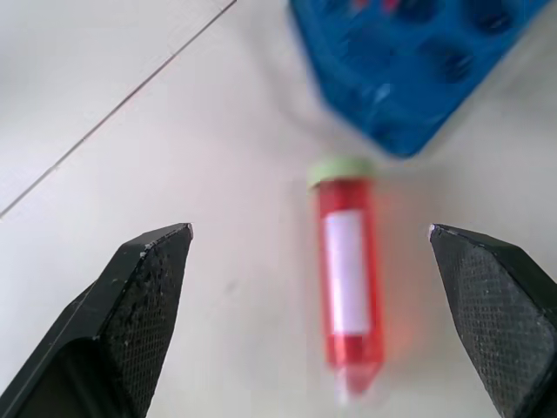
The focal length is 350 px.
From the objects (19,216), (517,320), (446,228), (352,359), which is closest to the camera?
(517,320)

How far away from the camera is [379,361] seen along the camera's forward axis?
15.6cm

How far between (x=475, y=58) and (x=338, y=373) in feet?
0.539

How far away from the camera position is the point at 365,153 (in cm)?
20.0

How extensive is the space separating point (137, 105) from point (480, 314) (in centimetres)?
23.3

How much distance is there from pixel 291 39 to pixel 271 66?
0.024m

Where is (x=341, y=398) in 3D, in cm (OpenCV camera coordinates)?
(3.1, 9.3, 16.8)

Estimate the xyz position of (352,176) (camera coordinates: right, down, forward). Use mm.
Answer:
(38, -18, 180)

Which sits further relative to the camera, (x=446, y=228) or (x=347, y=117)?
(x=347, y=117)

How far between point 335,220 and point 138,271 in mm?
118

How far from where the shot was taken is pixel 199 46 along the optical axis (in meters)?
0.237

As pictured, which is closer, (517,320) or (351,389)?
(517,320)

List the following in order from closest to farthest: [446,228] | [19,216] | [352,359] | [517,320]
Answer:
[517,320], [446,228], [352,359], [19,216]

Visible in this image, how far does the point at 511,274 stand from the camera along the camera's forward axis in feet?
0.214

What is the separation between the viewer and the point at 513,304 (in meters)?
0.064

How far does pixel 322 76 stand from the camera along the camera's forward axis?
0.591ft

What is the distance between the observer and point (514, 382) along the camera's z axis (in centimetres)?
6.4

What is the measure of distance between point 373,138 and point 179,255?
134mm

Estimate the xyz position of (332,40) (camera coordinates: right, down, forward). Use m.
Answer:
(0.027, -0.085, 0.171)

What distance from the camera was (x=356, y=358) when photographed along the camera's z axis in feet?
0.506

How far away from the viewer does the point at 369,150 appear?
20.1 centimetres

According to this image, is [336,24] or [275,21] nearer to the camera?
[336,24]
